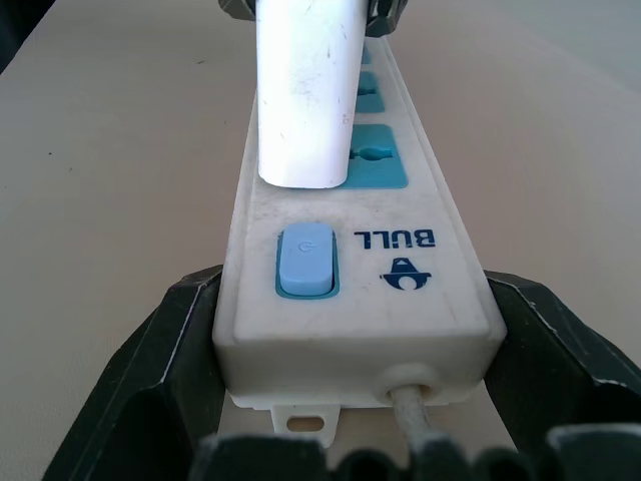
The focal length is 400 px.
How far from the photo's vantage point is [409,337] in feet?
0.24

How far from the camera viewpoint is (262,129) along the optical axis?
9.1 cm

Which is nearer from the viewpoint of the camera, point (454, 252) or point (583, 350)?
point (583, 350)

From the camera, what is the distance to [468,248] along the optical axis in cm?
8.7

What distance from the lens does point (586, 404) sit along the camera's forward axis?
5.9cm

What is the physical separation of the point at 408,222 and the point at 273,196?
0.108ft

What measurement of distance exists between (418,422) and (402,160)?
0.215ft

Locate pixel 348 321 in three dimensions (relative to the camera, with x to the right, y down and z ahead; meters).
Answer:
(0.006, 0.015, 0.073)

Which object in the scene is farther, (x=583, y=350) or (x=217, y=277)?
(x=217, y=277)

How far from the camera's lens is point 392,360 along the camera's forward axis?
0.07 meters

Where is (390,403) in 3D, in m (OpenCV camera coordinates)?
(0.016, 0.035, 0.085)

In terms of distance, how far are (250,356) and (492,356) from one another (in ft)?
0.15

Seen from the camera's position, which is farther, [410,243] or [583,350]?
[410,243]

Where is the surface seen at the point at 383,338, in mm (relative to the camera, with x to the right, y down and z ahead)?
(12, 18, 72)

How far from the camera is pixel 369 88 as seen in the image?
0.449ft

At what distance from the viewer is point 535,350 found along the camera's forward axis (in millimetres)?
68

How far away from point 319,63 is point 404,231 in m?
0.04

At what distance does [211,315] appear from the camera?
0.08 m

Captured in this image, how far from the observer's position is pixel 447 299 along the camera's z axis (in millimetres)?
77

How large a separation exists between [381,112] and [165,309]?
9.0 centimetres

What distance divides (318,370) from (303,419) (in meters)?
0.02
